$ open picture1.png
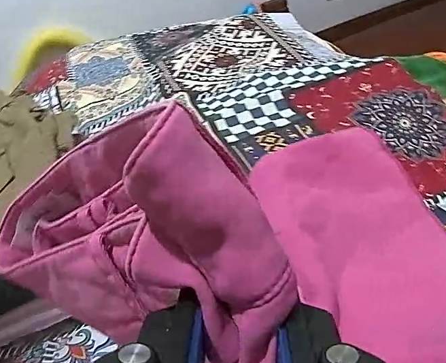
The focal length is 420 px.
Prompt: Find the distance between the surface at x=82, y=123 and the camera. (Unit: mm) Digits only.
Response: 641

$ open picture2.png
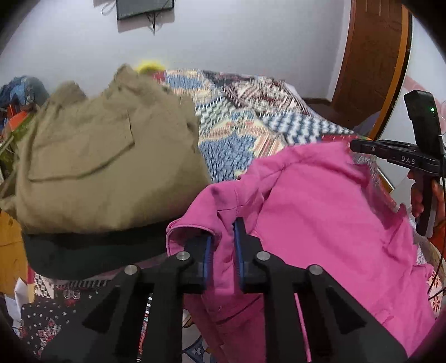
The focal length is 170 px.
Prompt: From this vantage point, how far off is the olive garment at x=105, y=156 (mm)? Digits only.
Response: 119

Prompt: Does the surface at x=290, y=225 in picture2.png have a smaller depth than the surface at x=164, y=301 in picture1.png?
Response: No

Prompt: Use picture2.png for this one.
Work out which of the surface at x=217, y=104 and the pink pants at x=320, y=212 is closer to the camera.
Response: pink pants at x=320, y=212

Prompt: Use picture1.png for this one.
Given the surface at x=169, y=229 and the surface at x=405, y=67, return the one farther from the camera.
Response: surface at x=405, y=67

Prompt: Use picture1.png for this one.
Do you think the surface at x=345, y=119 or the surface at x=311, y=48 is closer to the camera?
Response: surface at x=345, y=119

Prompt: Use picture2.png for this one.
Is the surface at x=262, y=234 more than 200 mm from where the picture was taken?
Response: No

